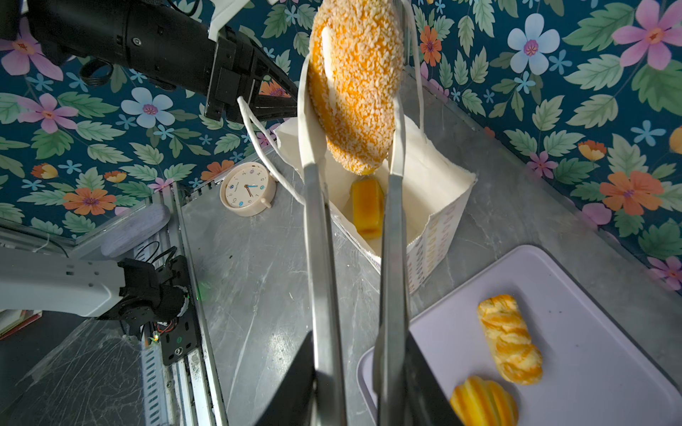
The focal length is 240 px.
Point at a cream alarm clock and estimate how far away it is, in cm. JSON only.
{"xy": [249, 184], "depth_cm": 57.4}
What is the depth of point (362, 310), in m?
0.44
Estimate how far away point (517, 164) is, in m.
0.51
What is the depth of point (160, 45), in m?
0.19
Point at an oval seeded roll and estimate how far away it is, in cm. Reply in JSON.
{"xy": [361, 40], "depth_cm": 10.9}
